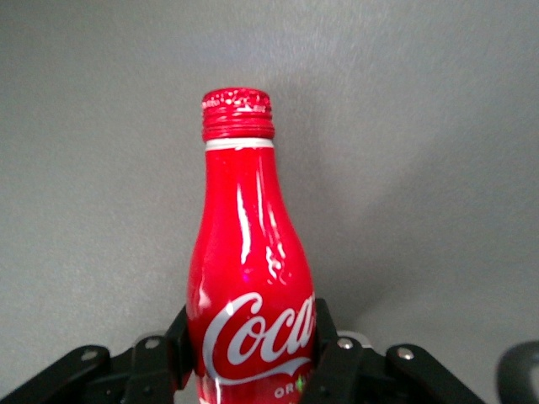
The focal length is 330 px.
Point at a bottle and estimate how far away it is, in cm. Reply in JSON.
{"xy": [251, 317], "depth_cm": 10.4}
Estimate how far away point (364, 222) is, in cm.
15.6
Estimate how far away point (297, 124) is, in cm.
15.5
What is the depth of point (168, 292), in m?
0.163
